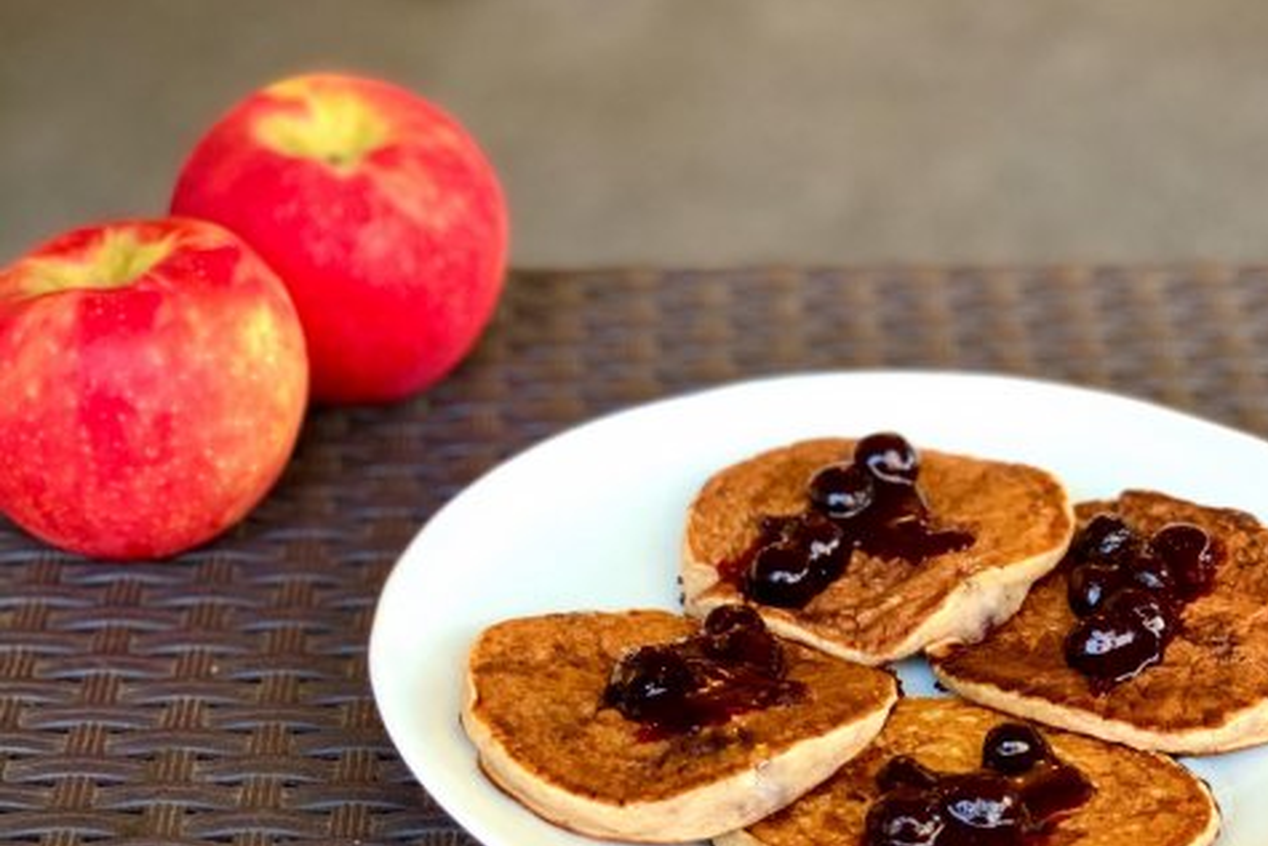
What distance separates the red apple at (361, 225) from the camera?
739 millimetres
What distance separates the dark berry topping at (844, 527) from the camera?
665 millimetres
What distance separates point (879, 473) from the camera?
674 millimetres
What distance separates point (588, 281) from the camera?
812 millimetres
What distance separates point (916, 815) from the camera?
577 millimetres
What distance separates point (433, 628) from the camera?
645 millimetres
